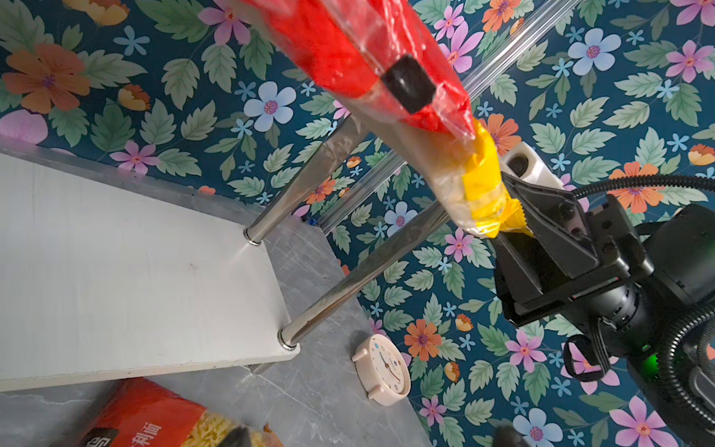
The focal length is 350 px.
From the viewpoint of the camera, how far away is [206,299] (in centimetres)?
40.0

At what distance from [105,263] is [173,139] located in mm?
266

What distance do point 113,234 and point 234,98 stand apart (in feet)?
0.901

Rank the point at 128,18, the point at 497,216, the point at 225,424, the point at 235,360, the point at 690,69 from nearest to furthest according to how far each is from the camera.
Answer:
1. the point at 497,216
2. the point at 225,424
3. the point at 235,360
4. the point at 128,18
5. the point at 690,69

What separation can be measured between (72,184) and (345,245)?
62.9cm

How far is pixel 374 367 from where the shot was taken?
622mm

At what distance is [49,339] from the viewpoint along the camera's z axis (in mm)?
267

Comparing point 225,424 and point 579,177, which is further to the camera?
point 579,177

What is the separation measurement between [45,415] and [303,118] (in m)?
0.511

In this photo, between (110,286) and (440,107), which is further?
(110,286)

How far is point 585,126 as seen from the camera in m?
0.675

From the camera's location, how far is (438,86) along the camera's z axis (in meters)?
0.112

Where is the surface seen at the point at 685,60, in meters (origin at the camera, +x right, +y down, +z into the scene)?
(0.583, -0.269, 0.607)

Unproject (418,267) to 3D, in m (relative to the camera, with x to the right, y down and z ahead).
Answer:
(0.144, 0.099, 0.821)

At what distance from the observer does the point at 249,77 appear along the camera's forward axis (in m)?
0.544

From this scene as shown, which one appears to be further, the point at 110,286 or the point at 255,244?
the point at 255,244

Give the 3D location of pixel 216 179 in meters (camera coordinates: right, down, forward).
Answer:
(-0.254, -0.072, 0.658)

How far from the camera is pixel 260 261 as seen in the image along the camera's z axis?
0.514 metres

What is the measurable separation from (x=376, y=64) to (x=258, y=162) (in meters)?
0.615

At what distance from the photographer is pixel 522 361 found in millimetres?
677

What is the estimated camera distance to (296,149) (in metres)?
0.706

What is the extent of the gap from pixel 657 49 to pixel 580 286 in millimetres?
663

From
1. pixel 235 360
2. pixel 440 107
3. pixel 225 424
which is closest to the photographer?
pixel 440 107
